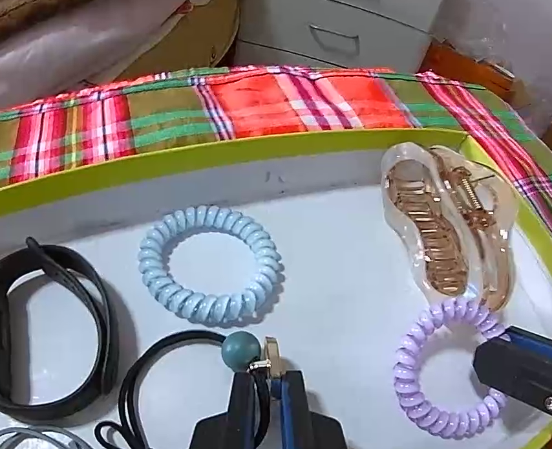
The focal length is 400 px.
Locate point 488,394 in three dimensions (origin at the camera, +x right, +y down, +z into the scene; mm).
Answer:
(89, 67, 137)

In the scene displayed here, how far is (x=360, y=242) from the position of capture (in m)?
0.179

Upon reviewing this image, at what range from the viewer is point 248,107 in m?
0.226

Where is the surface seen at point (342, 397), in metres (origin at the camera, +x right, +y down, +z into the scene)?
(0.024, 0.061, 0.131)

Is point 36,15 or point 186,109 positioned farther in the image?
point 36,15

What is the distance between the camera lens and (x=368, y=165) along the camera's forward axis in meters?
0.197

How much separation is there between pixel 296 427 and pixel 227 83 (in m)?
0.214

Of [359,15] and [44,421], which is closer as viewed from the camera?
[44,421]

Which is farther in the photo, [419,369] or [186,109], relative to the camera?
[186,109]

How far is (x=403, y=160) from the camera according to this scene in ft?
0.603

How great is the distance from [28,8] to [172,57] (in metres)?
0.307

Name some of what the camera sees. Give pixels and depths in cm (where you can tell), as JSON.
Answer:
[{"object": "grey nightstand", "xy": [349, 5], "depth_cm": 69.7}, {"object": "black hair tie", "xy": [168, 354]}, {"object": "blue coil tie", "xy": [207, 303]}]

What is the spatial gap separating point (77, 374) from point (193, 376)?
0.136 ft

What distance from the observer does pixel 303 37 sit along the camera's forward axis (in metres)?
0.765

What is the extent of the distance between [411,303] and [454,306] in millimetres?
22

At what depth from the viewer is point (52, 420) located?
10.4cm

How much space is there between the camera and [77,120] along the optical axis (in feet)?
0.661

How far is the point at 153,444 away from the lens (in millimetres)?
108
